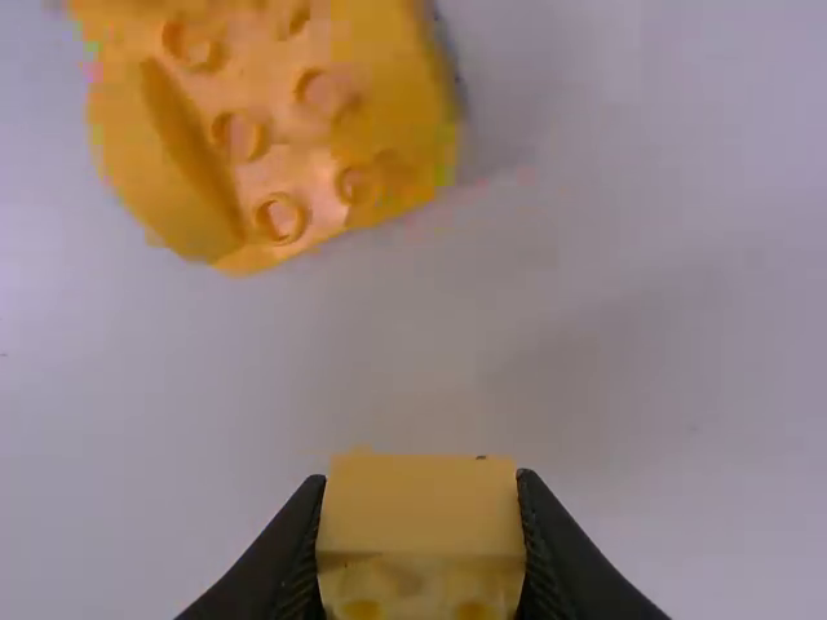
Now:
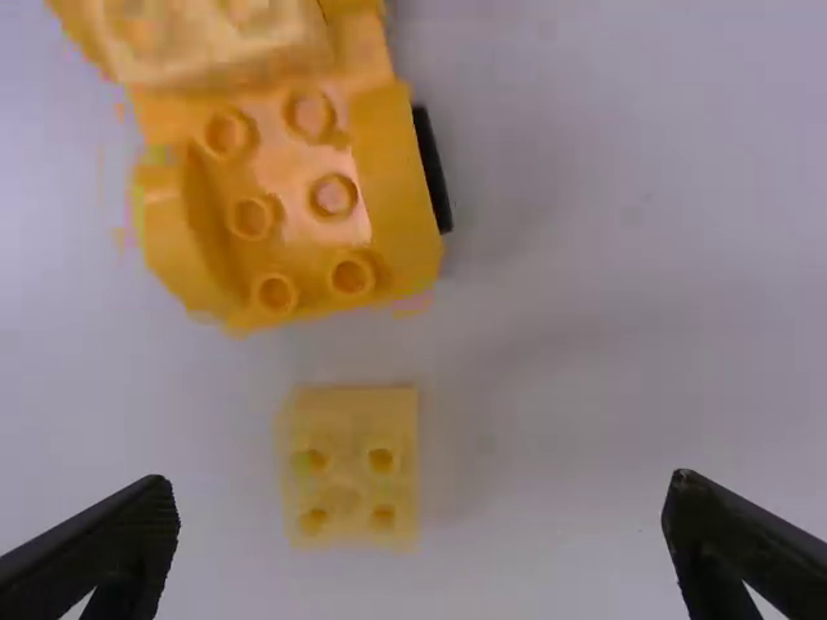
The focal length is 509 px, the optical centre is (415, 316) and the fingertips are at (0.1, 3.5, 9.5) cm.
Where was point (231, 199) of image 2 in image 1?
[209, 113]
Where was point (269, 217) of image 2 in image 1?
[255, 130]
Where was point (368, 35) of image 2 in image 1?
out of view
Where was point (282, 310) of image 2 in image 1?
[287, 240]
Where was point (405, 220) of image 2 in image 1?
[411, 101]
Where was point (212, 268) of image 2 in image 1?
[195, 194]
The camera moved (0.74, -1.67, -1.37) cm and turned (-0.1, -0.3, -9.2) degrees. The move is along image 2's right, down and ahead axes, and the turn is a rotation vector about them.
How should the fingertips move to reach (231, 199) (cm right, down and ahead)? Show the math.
In image 1: (209, 113)
Lens distortion: small
With the camera's turn undone = (209, 113) rotated by (0.1, 0.3, 9.2) degrees = (247, 82)
Parallax in y = 82 - 199 = -117 px
Pixels from centre = 82 - 316 = -234 px
Depth = (focal length * move down - pixels from centre * move ahead) / parallax = (509 * (-1.67) - (-234) * (-1.37)) / (-117) = (-850.03 - 320.58) / (-117) = -1170.61 / (-117) = 10.0 cm
Right of the camera = (x - centre x) * depth / focal length = (231 - 415) * 10.0 / 509 = -3.6 cm
Down from the camera = (y - centre y) * depth / focal length = (199 - 316) * 10.0 / 509 = -2.3 cm
From the fingertips = (right, down, depth) - fingertips = (-3.6, -2.3, 10.0) - (0.1, 3.5, 9.5) = (-3.7, -5.8, 0.5) cm
Would the fingertips close on that exact spot? no
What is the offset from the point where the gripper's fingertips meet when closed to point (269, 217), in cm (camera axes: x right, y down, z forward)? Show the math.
In image 1: (255, 130)
Lens distortion: small
With the camera's turn undone = (255, 130) rotated by (0.1, 0.3, 9.2) degrees = (290, 106)
Parallax in y = 106 - 217 = -111 px
Pixels from centre = 106 - 316 = -210 px
Depth = (focal length * move down - pixels from centre * move ahead) / parallax = (509 * (-1.67) - (-210) * (-1.37)) / (-111) = (-850.03 - 287.7) / (-111) = -1137.73 / (-111) = 10.2 cm
Right of the camera = (x - centre x) * depth / focal length = (269 - 415) * 10.2 / 509 = -2.9 cm
Down from the camera = (y - centre y) * depth / focal length = (217 - 316) * 10.2 / 509 = -2.0 cm
From the fingertips = (right, down, depth) - fingertips = (-2.9, -2.0, 10.2) - (0.1, 3.5, 9.5) = (-3.0, -5.5, 0.7) cm
Would the fingertips close on that exact spot? no
